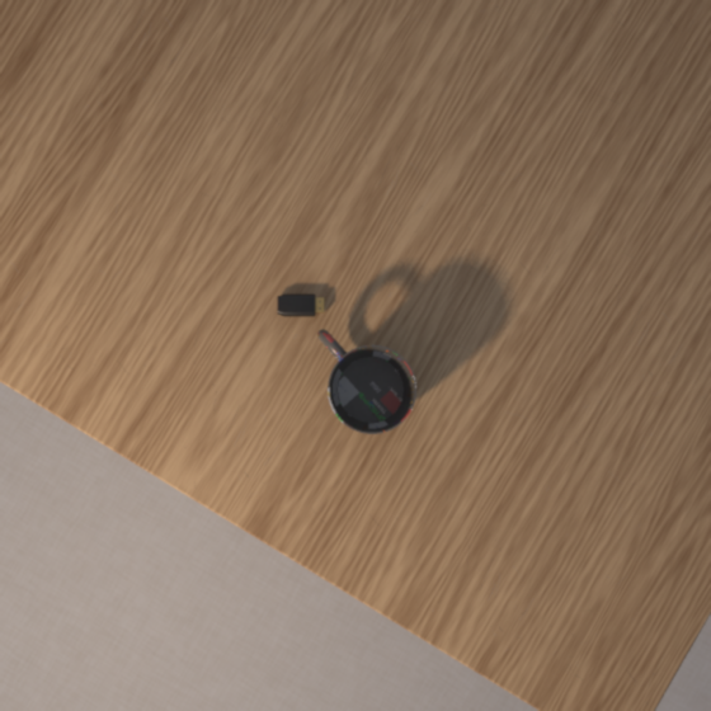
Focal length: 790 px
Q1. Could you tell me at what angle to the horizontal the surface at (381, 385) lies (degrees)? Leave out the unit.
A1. 0

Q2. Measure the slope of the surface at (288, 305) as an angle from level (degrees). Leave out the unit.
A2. 1

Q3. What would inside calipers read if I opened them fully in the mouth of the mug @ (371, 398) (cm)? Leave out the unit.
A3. 7.2

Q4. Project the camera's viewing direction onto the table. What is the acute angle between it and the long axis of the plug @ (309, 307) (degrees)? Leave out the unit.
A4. 89

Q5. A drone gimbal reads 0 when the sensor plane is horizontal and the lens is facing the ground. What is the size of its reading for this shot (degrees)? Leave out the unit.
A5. 3

